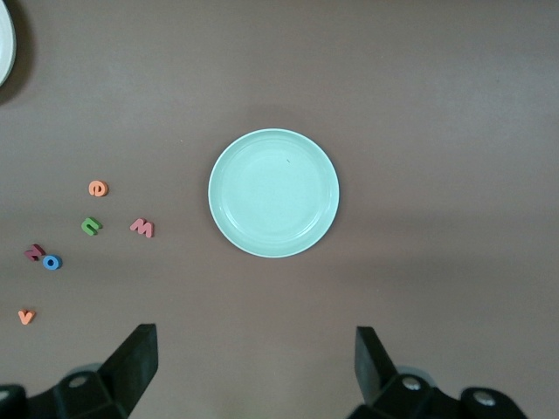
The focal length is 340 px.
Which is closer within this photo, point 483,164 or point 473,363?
point 483,164

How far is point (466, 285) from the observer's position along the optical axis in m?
0.57

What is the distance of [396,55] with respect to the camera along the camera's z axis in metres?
0.50

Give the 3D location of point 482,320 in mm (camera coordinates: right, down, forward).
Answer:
(349, 191, 582)

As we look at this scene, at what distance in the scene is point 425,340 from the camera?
1.934 feet

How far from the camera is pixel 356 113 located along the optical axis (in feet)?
1.69

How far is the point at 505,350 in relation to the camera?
1.945 feet

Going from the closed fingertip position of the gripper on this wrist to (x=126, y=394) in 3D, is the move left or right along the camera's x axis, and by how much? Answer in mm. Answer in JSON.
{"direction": "left", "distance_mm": 45}

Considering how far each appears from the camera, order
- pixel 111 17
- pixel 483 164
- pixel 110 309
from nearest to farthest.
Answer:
pixel 111 17, pixel 483 164, pixel 110 309

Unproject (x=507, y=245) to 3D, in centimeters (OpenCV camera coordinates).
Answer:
(37.5, 5.8, 55.5)

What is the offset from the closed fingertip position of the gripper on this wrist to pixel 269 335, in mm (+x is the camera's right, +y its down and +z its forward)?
(-10, 158, 423)

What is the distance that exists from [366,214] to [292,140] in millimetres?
169

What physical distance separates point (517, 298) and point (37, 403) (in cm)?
67.7

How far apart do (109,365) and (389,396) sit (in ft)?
0.30

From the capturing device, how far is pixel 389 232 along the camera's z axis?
551mm

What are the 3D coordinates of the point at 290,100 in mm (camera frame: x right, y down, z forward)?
(13, -166, 510)

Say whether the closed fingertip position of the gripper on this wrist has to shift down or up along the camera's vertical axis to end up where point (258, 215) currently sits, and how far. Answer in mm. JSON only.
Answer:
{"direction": "up", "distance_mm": 53}

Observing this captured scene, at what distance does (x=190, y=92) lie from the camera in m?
0.51

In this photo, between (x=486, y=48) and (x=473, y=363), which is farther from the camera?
(x=473, y=363)

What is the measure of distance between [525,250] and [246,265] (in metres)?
0.46

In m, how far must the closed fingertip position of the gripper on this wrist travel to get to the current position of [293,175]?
0.38

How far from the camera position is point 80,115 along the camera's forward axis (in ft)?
1.68

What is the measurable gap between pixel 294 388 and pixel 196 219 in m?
0.35

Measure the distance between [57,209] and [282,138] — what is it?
1.254ft

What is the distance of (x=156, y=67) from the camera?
0.50 meters

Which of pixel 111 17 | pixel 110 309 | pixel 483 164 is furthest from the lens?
pixel 110 309

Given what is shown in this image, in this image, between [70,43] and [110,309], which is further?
[110,309]
